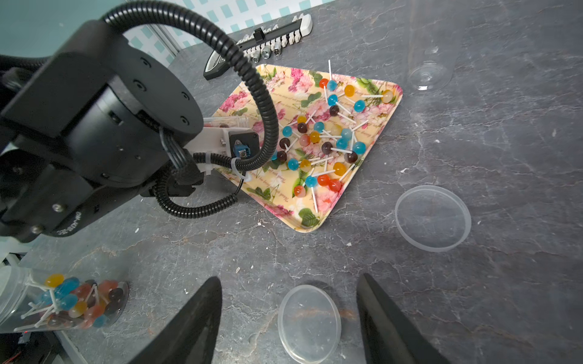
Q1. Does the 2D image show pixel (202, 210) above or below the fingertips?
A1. Above

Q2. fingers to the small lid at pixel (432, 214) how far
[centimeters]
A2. 16.5 cm

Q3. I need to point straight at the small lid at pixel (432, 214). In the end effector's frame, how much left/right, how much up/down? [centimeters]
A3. 13.4 cm to the right, 2.6 cm down

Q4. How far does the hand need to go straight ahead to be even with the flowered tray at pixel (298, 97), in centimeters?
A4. 29.3 cm

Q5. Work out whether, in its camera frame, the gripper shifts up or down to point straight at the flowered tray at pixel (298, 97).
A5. Up

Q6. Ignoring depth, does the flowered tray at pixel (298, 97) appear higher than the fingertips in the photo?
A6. Yes

